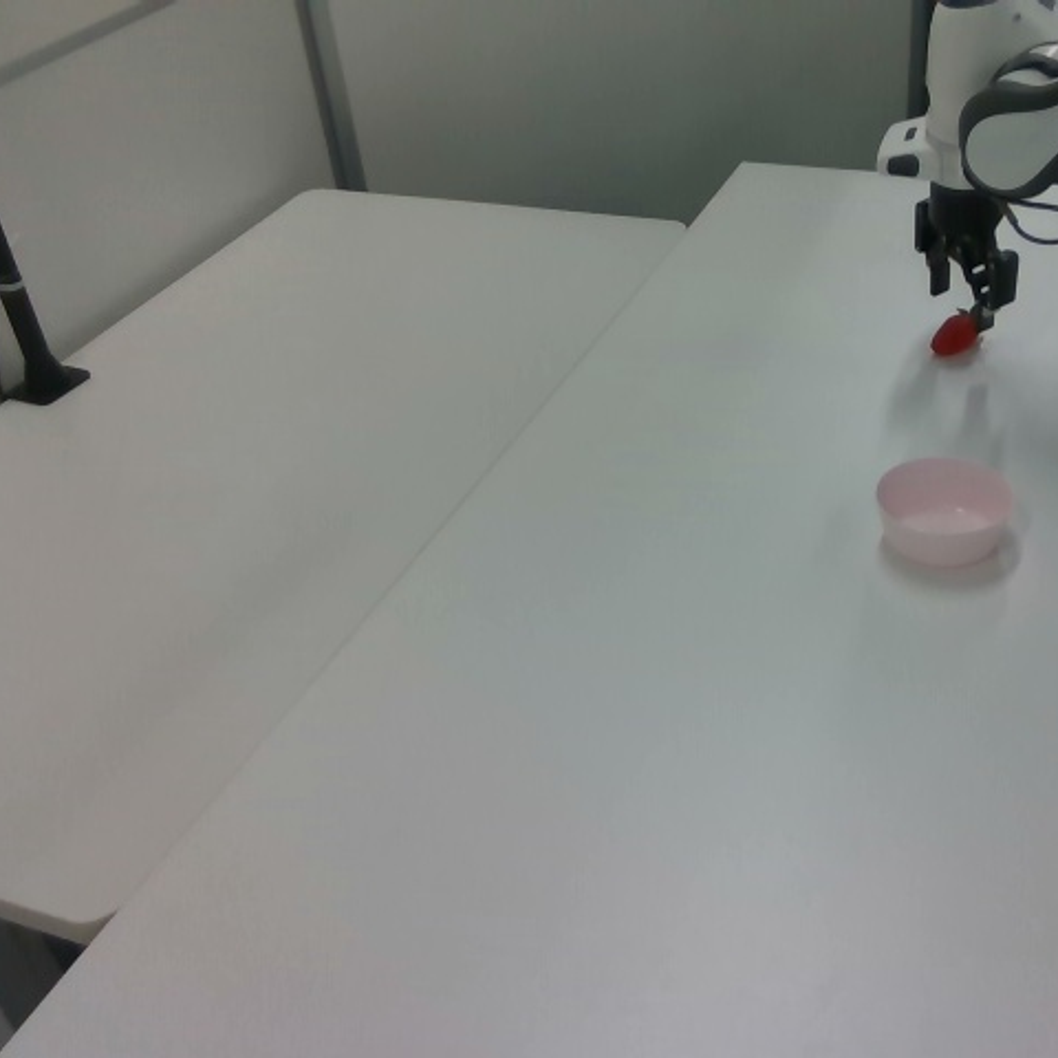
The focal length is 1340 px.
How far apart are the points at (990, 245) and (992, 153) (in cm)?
21.7
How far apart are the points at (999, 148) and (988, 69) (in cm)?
11.4
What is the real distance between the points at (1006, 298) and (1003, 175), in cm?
23.6
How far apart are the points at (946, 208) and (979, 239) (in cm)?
4.8
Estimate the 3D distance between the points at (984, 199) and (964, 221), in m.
0.03
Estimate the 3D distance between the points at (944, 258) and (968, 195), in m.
0.14
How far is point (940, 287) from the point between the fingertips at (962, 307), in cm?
3.8
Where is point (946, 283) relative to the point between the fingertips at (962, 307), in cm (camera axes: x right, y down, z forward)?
-1.2, -3.0, 2.1
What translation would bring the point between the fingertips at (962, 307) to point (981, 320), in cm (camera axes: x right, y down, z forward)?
1.1, 2.0, -4.1
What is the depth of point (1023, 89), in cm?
111.3
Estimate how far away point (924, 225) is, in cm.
141.6
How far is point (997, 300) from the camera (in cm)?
135.1
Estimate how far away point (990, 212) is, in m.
1.31
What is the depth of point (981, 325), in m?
1.40
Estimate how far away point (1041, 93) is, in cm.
109.3
